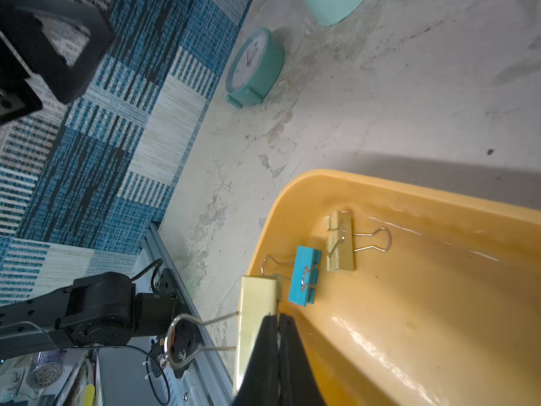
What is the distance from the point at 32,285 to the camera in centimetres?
56.2

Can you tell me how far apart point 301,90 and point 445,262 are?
280mm

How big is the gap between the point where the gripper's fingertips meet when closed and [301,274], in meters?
0.133

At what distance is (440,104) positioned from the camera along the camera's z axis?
0.196m

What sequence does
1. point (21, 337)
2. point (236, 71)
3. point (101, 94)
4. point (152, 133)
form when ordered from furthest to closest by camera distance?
point (152, 133), point (101, 94), point (236, 71), point (21, 337)

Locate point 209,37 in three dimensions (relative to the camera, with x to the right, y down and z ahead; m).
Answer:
(-0.162, -0.415, 0.616)

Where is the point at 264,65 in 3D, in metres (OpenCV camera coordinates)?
(-0.010, -0.215, 0.383)

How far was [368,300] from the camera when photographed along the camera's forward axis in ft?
0.639

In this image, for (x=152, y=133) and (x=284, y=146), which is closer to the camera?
(x=284, y=146)

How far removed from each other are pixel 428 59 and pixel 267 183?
22.6 cm

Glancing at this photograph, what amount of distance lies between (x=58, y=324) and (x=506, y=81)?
0.523 meters

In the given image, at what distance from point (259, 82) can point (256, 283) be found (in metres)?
0.363

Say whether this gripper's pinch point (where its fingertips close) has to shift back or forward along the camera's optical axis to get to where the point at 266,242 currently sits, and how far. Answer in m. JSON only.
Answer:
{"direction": "forward", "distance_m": 0.127}

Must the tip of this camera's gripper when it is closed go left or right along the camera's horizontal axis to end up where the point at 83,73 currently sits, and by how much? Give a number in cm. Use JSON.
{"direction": "left", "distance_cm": 14.9}

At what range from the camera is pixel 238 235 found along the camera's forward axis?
0.358 m

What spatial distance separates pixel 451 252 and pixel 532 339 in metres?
0.056

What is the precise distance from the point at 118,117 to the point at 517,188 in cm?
69.6

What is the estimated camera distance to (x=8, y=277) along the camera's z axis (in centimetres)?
53.3

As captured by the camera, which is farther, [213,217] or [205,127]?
[205,127]

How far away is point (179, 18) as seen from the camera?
1.862 ft

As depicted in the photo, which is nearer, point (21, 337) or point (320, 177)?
point (320, 177)

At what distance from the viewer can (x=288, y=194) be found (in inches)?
8.39

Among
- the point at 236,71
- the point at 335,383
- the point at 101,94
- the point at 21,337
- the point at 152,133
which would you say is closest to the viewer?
the point at 335,383

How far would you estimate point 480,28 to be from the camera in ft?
0.616

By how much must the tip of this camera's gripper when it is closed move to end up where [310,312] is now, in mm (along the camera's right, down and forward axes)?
(37, 53, 136)

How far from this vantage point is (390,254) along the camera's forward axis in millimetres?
193

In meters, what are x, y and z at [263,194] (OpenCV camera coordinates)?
(-0.010, -0.012, 0.341)
